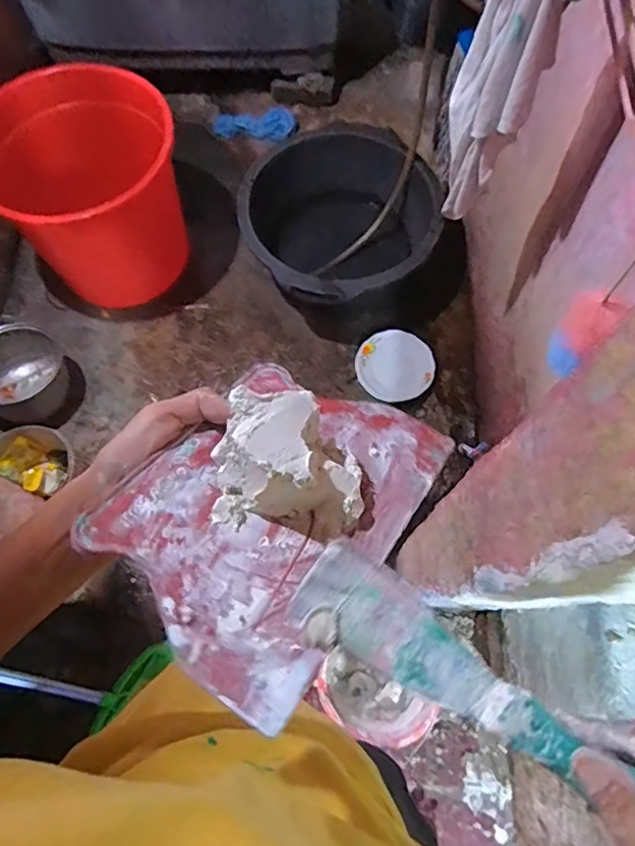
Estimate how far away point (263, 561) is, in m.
0.286
